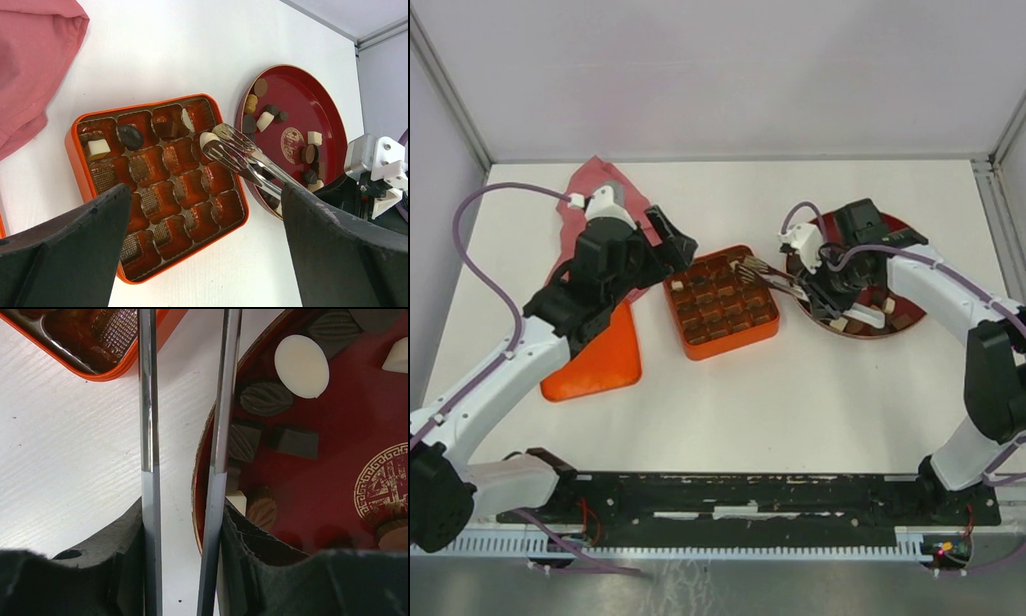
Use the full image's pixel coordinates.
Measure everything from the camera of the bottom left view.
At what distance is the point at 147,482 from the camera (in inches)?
3.77

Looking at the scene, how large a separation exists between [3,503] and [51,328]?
157 mm

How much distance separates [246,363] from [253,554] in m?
0.13

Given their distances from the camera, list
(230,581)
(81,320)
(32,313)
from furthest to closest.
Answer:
(81,320) → (32,313) → (230,581)

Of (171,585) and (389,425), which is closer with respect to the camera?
(389,425)

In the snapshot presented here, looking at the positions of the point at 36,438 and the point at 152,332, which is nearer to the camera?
the point at 152,332

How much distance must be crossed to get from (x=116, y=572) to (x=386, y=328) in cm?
18.8

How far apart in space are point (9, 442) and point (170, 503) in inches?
5.09

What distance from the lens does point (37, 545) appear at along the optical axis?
0.798ft

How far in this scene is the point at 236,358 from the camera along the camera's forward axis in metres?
0.09

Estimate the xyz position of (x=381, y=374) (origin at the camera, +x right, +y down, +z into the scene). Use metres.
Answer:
(0.112, -0.055, 0.193)

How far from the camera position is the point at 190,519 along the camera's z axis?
23.3 centimetres

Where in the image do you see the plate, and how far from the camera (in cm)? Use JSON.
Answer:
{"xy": [336, 483], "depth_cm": 21.7}

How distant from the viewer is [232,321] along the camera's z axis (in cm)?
9.1

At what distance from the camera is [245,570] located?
67mm

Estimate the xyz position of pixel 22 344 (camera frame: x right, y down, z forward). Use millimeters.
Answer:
(-123, -79, 193)

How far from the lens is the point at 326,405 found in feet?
0.66

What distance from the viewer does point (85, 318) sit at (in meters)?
0.17
